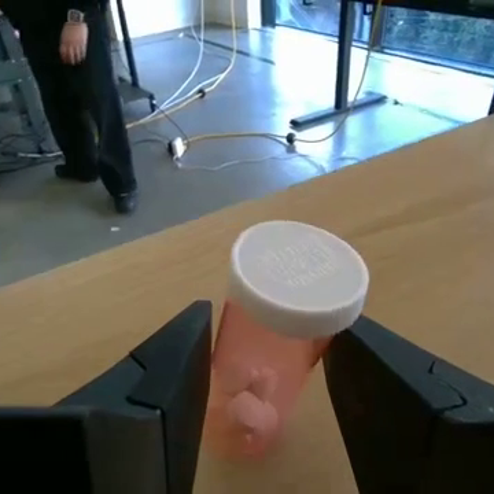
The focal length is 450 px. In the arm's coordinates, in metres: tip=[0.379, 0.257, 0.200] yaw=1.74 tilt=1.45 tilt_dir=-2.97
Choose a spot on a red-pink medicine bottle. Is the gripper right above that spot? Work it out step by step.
Red-pink medicine bottle: pixel (279, 323)
Spot straight below the gripper: (265, 328)
Offset right in the picture ≈ 0.001 m
Offset up in the picture ≈ -0.019 m
Picture right, in the arm's axes = (cos(yaw), sin(yaw)) = (cos(1.74), sin(1.74)) = (-0.168, 0.986)
Picture up, in the arm's axes = (-sin(yaw), cos(yaw)) = (-0.986, -0.168)
Move = offset right * picture right + offset up * picture up = 0.001 * (-0.168, 0.986) + (-0.019) * (-0.986, -0.168) = (0.019, 0.004) m
New position = tip + move = (0.379, 0.257) + (0.019, 0.004) = (0.398, 0.261) m
Distance to move = sqrt(0.019^2 + 0.004^2) = 0.019 m
Lined up (within 0.02 m)? 0.019 < 0.02, so yes
